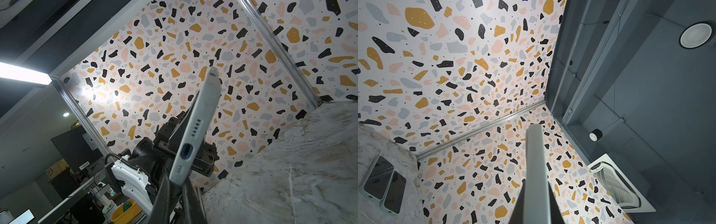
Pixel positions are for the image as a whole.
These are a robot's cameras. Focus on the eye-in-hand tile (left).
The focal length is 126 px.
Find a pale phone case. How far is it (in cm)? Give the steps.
Pixel: (195, 132)
Endpoints: (187, 123), (206, 130)
Span in pixels = √((206 - 187)² + (130 - 123)²) = 20 px
True span ≈ 1.1 cm
Distance from the camera = focal length · true span / span in pixels = 126 · 1.1 / 20 = 6.9 cm
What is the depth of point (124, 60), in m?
0.715
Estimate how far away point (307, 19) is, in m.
0.486
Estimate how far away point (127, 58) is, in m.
0.714
